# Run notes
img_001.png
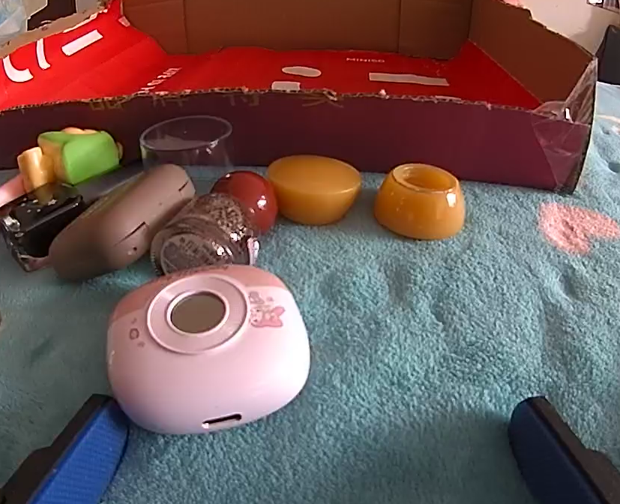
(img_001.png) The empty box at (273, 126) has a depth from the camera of 20 centimetres.
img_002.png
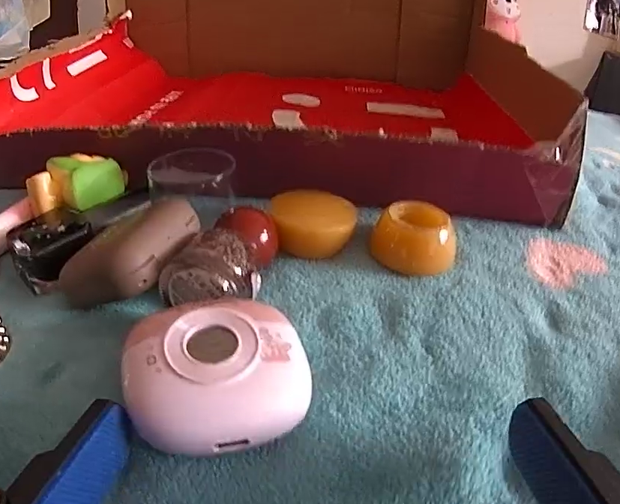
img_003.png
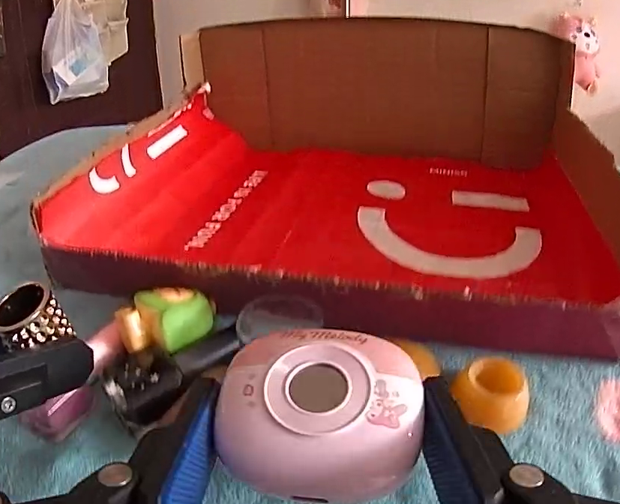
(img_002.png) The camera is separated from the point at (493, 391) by 13 centimetres.
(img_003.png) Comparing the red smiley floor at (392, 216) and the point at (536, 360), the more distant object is the red smiley floor at (392, 216).
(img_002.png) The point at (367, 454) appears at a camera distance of 11 centimetres.
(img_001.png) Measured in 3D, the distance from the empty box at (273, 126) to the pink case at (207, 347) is 13 centimetres.
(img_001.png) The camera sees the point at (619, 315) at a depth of 14 centimetres.
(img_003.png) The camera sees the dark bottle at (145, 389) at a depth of 18 centimetres.
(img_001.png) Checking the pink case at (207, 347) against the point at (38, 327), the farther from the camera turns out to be the point at (38, 327).
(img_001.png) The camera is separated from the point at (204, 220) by 14 centimetres.
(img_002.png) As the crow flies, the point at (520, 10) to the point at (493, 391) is 153 centimetres.
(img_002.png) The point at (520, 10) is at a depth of 124 centimetres.
